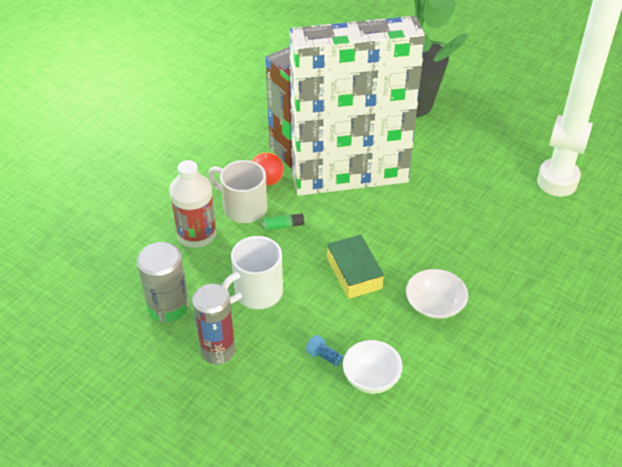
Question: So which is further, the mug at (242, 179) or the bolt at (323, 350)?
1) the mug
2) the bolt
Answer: 1)

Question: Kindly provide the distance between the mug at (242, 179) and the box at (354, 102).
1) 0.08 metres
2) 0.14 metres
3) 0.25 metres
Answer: 3)

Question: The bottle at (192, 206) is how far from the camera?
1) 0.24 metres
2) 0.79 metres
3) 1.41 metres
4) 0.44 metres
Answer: 3)

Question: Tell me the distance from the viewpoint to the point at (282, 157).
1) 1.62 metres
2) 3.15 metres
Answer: 1)

